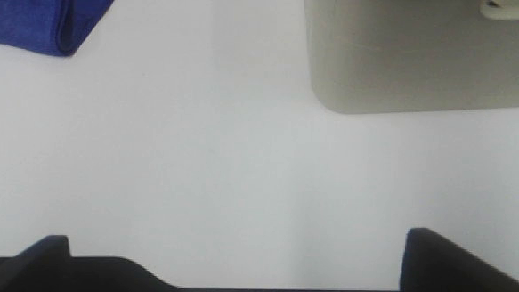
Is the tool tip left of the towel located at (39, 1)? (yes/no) no
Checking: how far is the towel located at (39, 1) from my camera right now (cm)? 42.2 cm
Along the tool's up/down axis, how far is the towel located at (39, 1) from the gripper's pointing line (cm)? up by 5.1 cm
